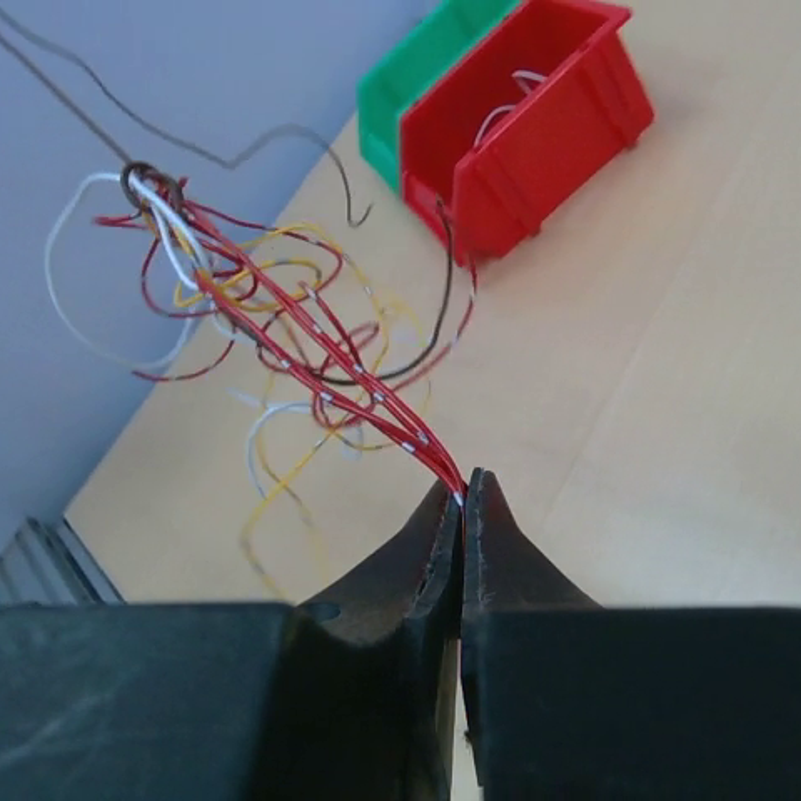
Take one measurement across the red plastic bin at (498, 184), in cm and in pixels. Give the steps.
True size: about 16.9 cm
Edges: (422, 217), (618, 36)
Apparent size = sqrt((618 - 422)^2 + (217 - 36)^2) = 267 px
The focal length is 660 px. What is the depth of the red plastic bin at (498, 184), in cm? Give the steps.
Distance from the camera = focal length * true size / apparent size = 660 * 16.9 / 267 = 41.8 cm
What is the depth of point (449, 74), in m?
0.48
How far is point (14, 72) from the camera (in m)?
0.58
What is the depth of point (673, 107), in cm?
42.7
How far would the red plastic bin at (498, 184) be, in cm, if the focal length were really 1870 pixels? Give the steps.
Distance from the camera = focal length * true size / apparent size = 1870 * 16.9 / 267 = 118.4 cm
